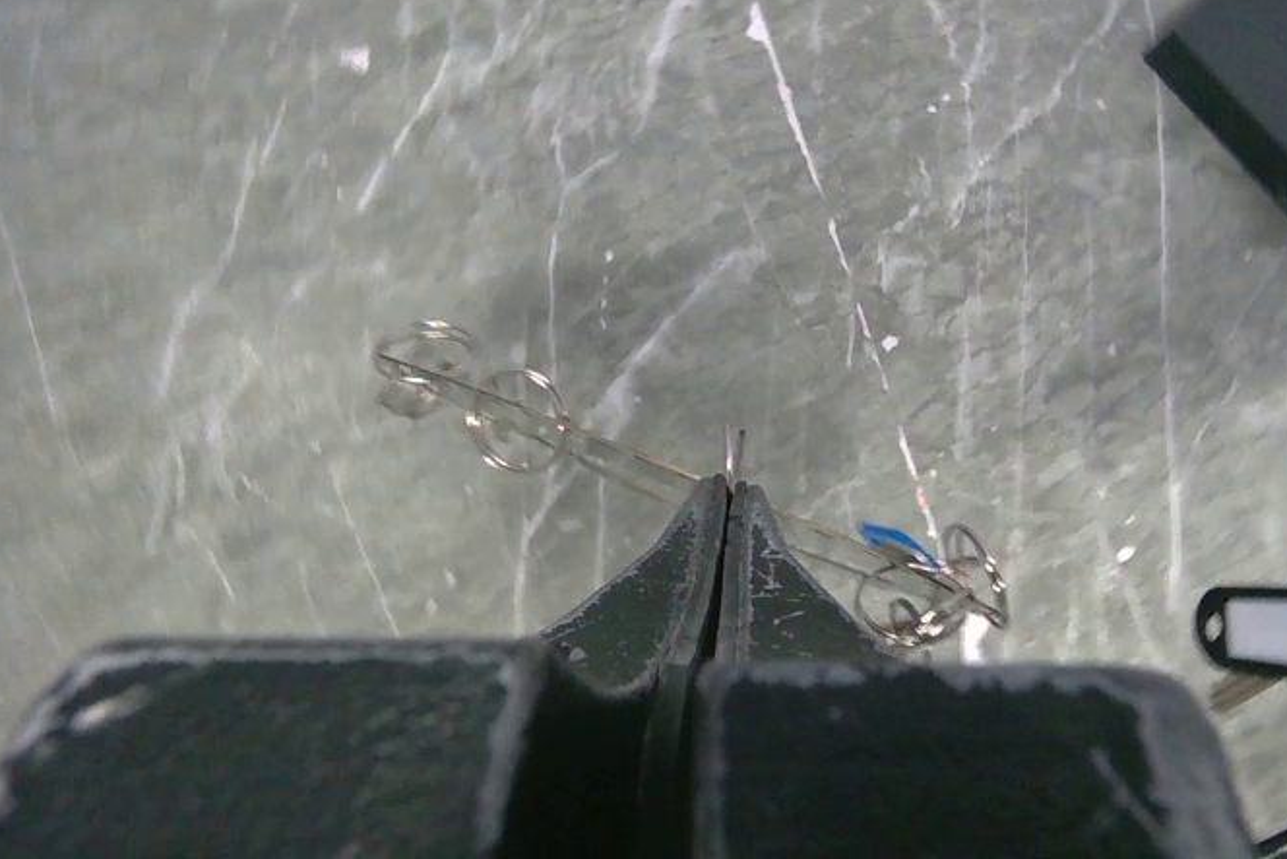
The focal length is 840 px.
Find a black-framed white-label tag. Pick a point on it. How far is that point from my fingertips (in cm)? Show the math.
Where the fingertips would meet: at (735, 497), depth ≈ 14.9 cm
Black-framed white-label tag: at (1270, 631), depth ≈ 19.9 cm
Ahead = object depth - fingertip depth = 19.9 - 14.9 = 5.0 cm
Right of the fingertips ≈ 12.7 cm
Down from the fingertips ≈ 3.8 cm
Total distance = sqrt(ahead^2 + right^2 + down^2) = sqrt(5.0^2 + 12.7^2 + 3.8^2) = 14.2 cm
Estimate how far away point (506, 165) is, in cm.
35.7
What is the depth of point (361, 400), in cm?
32.6
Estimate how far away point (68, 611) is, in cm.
29.1
